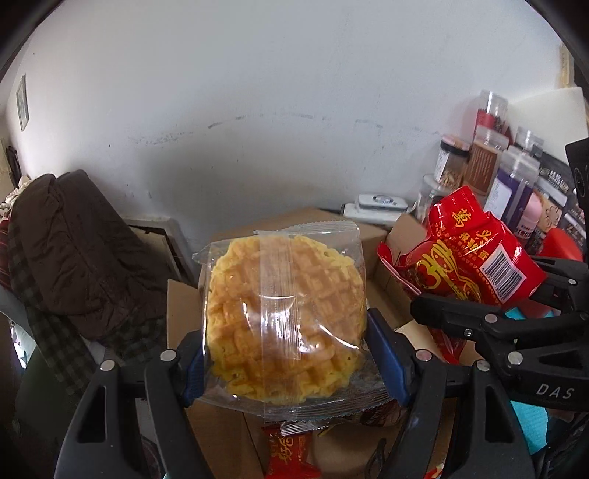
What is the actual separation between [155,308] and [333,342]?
2.136ft

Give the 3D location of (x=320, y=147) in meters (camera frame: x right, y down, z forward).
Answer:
(0.052, -0.196, 0.405)

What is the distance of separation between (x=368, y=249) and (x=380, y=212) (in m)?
0.16

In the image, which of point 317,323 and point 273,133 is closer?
point 317,323

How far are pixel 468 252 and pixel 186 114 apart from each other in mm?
550

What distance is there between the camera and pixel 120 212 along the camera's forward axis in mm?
689

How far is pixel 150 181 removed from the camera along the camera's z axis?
55.5 centimetres

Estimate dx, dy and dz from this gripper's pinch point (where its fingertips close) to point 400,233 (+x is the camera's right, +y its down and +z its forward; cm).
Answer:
(12.7, -5.4, 11.7)

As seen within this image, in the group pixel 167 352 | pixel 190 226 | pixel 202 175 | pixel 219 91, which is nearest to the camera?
pixel 167 352

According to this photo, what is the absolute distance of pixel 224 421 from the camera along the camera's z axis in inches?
5.25

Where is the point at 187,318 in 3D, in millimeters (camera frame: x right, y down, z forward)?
(-91, 59, 172)

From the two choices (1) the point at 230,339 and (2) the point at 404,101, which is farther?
(2) the point at 404,101

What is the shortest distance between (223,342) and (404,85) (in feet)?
1.42

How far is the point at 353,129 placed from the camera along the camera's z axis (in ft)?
1.19

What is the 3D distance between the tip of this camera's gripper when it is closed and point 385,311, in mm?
197

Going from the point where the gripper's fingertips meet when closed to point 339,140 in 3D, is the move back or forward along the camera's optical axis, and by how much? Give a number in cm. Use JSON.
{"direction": "forward", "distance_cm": 25.5}

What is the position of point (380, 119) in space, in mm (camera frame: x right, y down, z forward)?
(155, -233, 336)

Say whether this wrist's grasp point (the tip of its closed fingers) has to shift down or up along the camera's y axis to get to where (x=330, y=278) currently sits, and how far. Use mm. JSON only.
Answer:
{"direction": "up", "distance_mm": 21}

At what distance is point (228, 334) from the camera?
7.9 centimetres

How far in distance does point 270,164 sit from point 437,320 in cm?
43.7

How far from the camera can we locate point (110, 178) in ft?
1.91

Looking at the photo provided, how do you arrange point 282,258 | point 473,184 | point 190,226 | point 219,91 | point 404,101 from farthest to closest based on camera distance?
1. point 190,226
2. point 219,91
3. point 404,101
4. point 473,184
5. point 282,258

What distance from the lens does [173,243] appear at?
699 mm

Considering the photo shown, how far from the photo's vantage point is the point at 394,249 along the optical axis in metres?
0.26

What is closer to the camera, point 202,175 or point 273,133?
point 273,133

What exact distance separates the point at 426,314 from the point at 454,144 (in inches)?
13.52

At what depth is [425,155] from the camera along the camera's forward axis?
1.158ft
